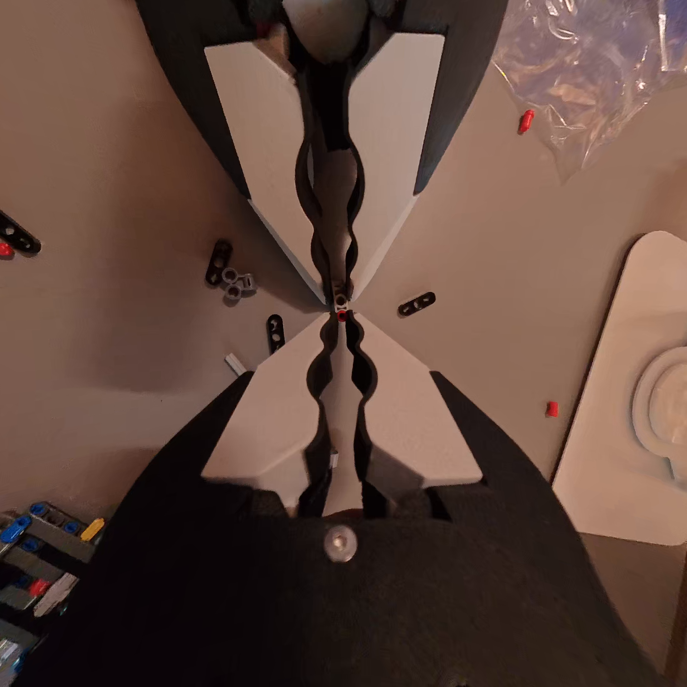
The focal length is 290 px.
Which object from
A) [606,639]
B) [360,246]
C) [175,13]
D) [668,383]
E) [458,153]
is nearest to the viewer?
[606,639]

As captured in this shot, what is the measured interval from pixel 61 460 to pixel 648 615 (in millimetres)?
450

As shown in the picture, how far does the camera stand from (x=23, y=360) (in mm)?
131

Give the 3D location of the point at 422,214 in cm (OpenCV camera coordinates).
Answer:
(4.6, -7.6, 16.9)

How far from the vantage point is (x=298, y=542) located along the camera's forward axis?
0.049 m

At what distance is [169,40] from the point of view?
0.077m

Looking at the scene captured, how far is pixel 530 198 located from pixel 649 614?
363 mm

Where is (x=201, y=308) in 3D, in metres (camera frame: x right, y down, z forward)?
(-0.072, -0.018, 0.147)

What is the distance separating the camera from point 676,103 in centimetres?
20.3

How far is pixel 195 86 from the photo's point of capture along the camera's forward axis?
84mm

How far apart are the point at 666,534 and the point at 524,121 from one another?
33.8 centimetres

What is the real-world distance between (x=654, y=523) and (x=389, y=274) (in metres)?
0.299

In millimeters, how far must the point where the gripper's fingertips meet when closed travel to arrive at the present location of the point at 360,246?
42

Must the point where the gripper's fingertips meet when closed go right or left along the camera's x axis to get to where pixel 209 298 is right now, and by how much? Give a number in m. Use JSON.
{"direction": "left", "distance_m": 0.069}

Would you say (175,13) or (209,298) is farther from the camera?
(209,298)

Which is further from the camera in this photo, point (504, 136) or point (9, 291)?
point (504, 136)

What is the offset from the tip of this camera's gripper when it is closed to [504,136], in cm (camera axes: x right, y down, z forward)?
(9.7, -11.1, 2.3)

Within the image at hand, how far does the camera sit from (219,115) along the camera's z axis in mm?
89

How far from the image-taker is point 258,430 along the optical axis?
0.242 feet

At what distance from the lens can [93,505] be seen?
0.143 metres

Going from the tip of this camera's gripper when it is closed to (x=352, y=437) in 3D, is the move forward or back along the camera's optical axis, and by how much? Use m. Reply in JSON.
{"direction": "forward", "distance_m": 0.020}

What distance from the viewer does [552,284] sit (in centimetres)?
19.4

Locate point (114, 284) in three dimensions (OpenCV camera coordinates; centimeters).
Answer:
(-10.9, -2.8, 13.7)

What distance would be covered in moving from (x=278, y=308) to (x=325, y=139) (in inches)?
3.57

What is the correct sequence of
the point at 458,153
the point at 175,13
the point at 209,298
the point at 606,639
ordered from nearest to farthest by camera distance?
the point at 606,639 < the point at 175,13 < the point at 209,298 < the point at 458,153

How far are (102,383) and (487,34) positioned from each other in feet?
0.636
